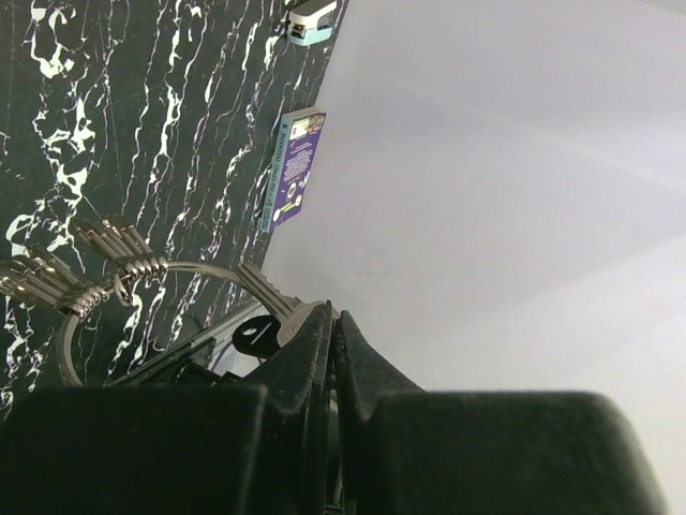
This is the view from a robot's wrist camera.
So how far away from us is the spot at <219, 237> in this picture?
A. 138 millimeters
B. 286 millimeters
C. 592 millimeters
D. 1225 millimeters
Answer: C
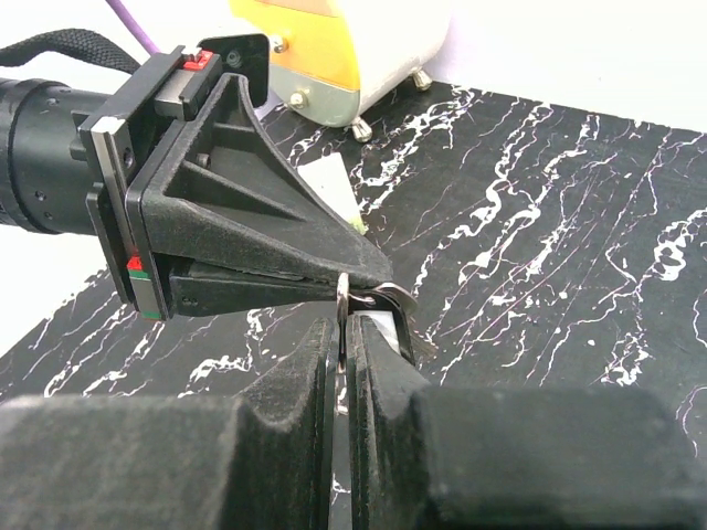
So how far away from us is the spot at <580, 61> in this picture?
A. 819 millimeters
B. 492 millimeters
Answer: B
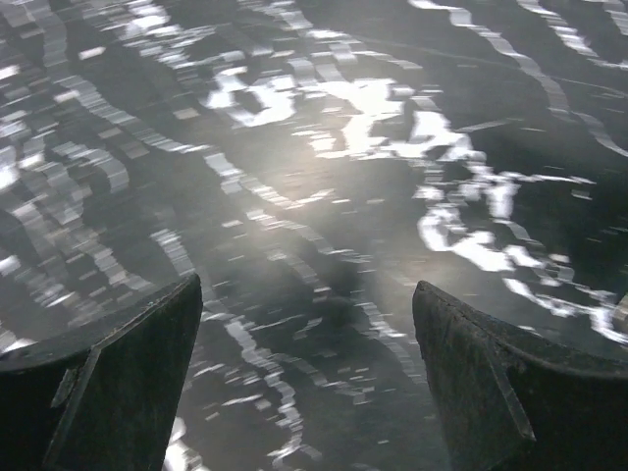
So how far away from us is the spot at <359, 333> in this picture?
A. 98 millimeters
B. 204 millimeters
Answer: B
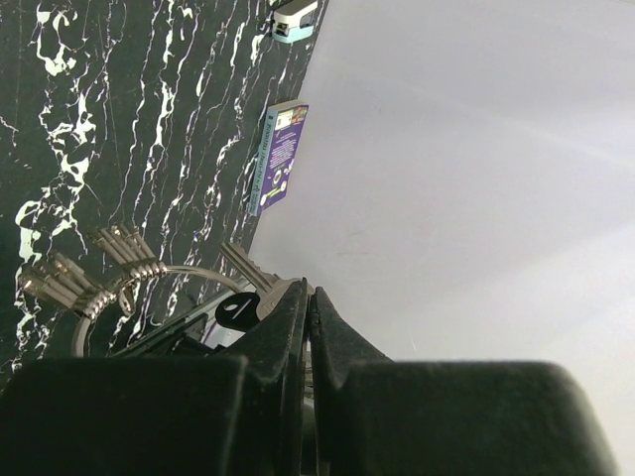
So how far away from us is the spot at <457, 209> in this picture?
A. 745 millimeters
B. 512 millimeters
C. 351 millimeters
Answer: A
